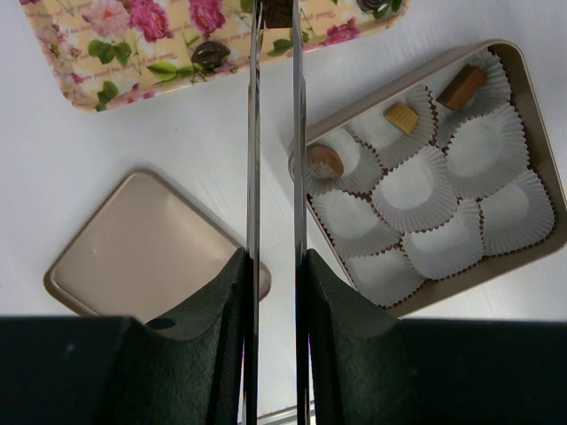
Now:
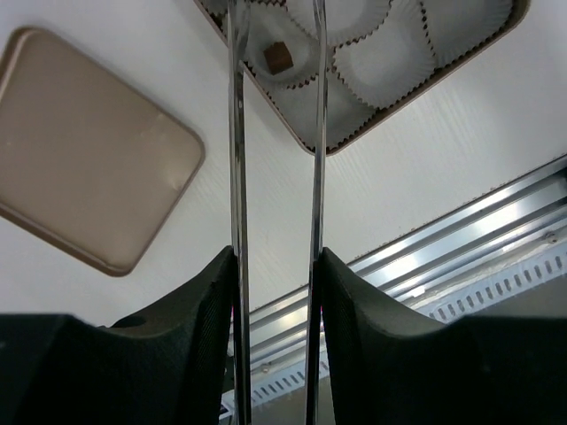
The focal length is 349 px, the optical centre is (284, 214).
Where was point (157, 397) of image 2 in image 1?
on the gripper
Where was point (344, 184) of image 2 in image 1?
hidden
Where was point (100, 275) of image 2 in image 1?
hidden
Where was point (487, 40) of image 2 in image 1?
[530, 247]
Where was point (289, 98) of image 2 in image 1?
[357, 261]
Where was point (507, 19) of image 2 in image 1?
[548, 234]
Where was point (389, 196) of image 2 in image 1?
hidden
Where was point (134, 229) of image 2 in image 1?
hidden
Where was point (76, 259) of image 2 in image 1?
hidden
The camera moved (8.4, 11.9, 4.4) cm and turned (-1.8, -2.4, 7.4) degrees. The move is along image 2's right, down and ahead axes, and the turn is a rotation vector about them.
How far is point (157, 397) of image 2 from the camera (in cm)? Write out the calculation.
Same point in image 1: it moves with the camera, so can't triangulate
Depth ~ 5.8 cm
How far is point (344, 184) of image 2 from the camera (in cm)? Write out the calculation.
Same point in image 1: hidden, so can't triangulate
Depth ~ 34.0 cm
